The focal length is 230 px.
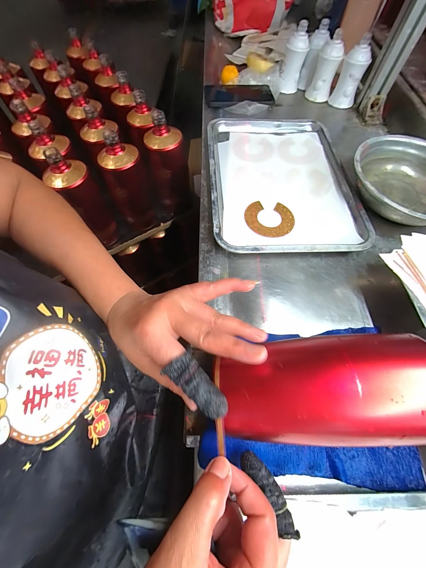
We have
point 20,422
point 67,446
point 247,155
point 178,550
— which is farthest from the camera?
point 247,155

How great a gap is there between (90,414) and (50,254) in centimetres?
17.5

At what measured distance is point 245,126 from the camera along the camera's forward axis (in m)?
0.488

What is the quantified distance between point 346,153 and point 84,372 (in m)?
0.685

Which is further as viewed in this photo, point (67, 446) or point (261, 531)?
point (67, 446)

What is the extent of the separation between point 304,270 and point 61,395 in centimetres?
33.2

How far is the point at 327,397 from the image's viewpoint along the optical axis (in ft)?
0.575

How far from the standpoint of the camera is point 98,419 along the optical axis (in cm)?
21.6

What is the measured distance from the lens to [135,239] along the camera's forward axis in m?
0.576

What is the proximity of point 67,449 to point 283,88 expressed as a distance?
808mm

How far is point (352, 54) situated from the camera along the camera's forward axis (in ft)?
1.655

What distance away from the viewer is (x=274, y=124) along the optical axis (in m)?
0.495

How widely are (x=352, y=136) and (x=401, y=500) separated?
2.178 feet

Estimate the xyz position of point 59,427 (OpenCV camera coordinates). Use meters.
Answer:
(-0.125, 0.116, 0.184)

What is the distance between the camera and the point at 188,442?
0.701 feet

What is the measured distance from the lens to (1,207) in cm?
24.6

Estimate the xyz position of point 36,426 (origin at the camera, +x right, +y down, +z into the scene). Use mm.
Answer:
(-131, 105, 168)

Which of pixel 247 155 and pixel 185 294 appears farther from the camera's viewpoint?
pixel 247 155

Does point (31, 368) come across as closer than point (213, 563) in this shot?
No

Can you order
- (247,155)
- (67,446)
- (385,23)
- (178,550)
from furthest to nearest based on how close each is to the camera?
(385,23)
(247,155)
(67,446)
(178,550)

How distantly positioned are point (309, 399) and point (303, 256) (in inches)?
9.26

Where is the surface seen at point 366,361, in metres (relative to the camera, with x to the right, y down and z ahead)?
(0.121, 0.061, 0.179)

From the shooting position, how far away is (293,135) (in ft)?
1.631
